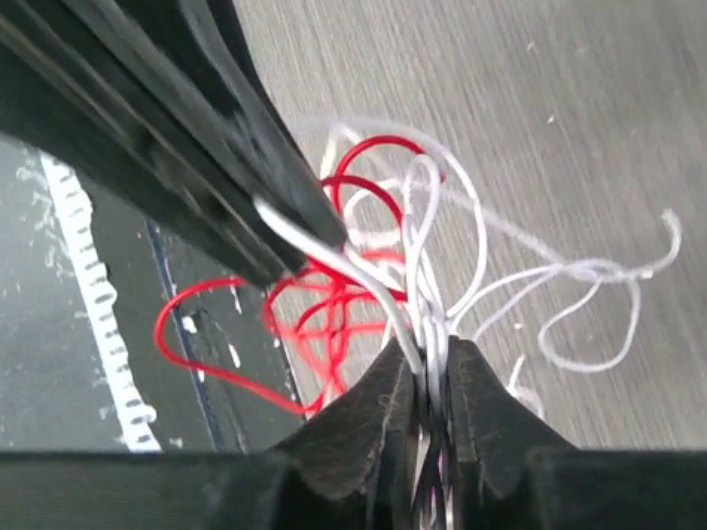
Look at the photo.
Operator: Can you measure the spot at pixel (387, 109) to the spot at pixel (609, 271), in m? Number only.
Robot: 0.132
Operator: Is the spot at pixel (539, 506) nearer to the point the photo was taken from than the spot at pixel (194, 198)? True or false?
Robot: true
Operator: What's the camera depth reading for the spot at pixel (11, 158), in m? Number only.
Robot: 0.441
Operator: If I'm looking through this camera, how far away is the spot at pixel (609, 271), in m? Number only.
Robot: 0.272
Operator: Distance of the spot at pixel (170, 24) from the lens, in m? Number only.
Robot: 0.070
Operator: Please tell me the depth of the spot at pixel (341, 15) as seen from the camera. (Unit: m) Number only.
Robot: 0.327
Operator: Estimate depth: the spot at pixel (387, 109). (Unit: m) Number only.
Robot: 0.318
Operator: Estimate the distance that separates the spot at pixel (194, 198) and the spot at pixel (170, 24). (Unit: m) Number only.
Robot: 0.023
